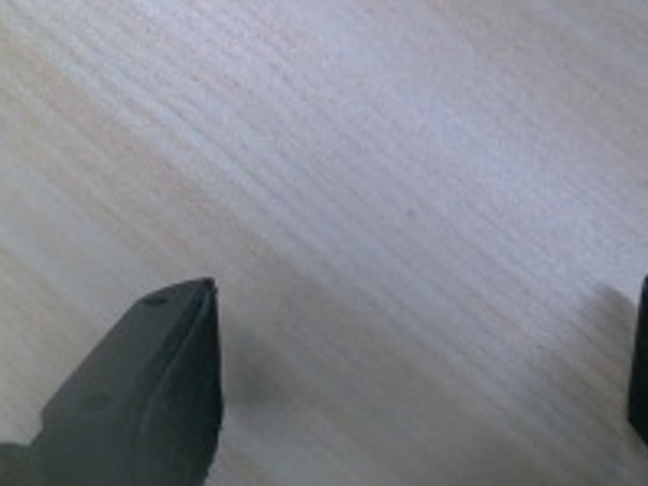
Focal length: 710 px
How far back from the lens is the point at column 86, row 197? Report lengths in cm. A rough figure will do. 12 cm
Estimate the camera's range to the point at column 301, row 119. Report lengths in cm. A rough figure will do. 12 cm
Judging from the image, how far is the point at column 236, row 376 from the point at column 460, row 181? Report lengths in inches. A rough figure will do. 2 in
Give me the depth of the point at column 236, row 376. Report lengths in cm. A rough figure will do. 11 cm
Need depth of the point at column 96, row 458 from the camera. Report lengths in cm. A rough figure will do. 7 cm
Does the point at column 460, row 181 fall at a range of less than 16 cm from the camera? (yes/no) Yes
